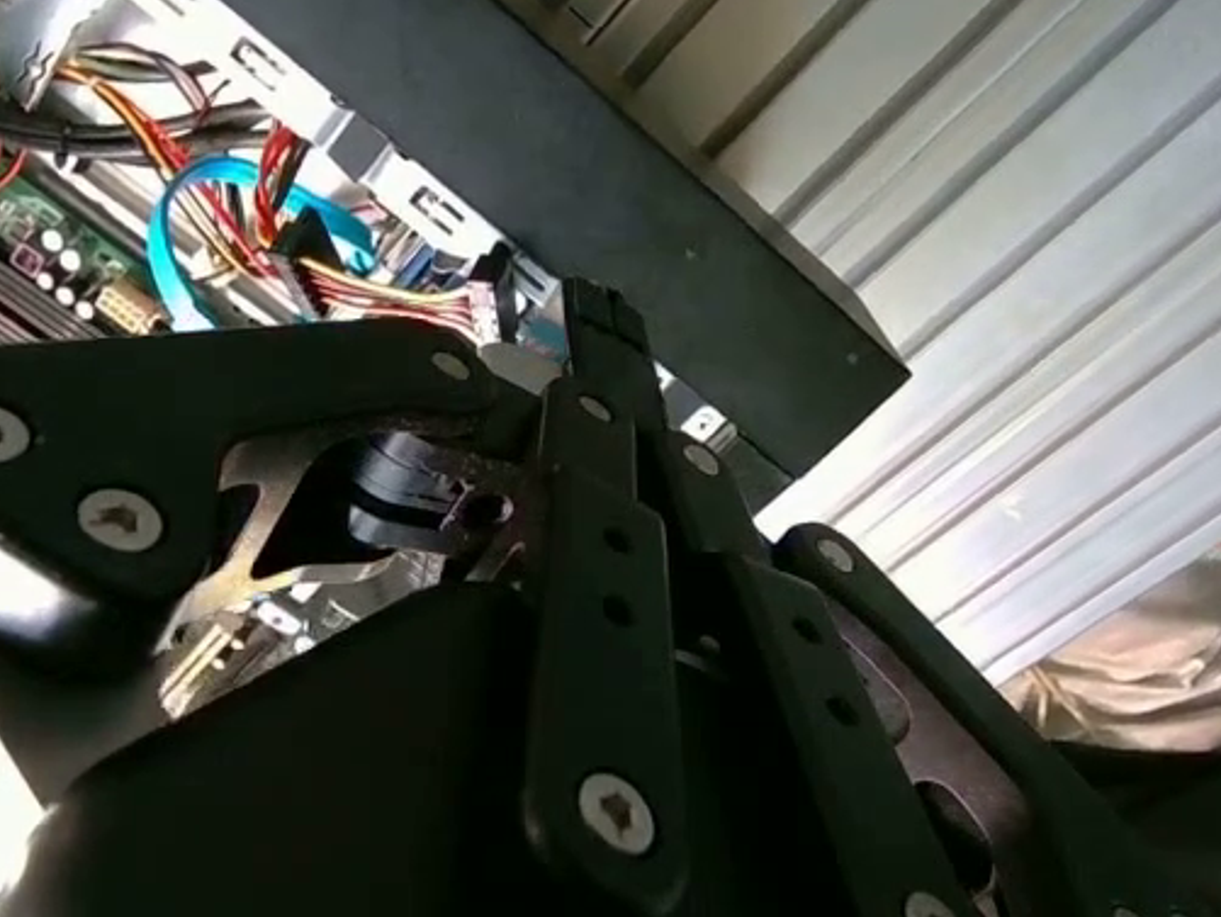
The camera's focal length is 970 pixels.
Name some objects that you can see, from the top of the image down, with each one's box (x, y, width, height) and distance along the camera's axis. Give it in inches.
- black cable: [75, 41, 139, 51], 13.2 in
- black cable: [92, 129, 173, 39], 12.1 in
- blue flat cable: [146, 156, 229, 175], 8.2 in

